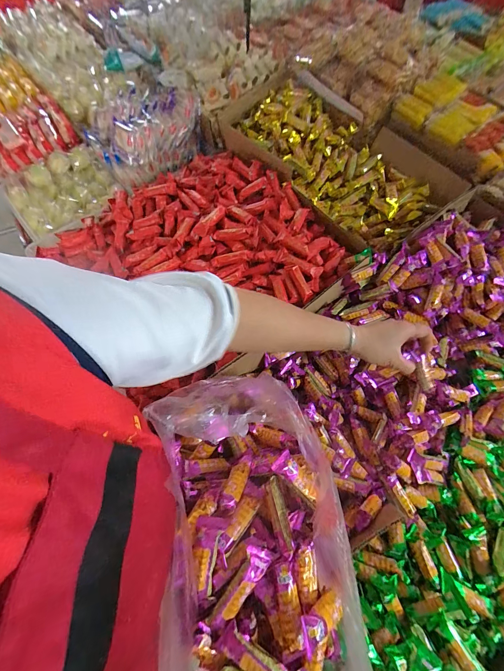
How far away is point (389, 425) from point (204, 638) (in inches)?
15.69

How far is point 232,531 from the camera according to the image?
325mm

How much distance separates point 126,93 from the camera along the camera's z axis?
0.863 m

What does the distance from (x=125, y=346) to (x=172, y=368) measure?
84 millimetres

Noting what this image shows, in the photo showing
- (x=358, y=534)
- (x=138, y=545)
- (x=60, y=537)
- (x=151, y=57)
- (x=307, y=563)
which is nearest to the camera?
(x=60, y=537)

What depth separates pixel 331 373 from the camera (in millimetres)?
603

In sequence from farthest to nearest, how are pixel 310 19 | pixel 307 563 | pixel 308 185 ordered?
pixel 310 19 > pixel 308 185 > pixel 307 563

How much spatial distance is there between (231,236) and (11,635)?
592mm

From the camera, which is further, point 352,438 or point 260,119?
point 260,119

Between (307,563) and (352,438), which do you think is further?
(352,438)

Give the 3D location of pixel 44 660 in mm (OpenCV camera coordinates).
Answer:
(-114, 179, 164)

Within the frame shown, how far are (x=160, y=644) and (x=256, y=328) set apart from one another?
307mm

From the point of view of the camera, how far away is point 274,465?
35.0 centimetres

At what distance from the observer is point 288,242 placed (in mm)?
590

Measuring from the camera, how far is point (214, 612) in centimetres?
29.7

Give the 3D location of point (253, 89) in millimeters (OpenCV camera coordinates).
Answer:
(3, -668, 811)

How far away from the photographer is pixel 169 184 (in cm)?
68.7

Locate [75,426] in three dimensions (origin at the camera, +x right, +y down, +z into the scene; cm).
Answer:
(-11.9, 6.2, 20.2)

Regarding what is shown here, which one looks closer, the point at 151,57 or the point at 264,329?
the point at 264,329

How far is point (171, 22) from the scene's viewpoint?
37.91 inches

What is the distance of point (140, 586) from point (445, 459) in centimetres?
49.9

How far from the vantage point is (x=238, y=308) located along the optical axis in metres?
0.364

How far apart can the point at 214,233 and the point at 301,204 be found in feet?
0.710
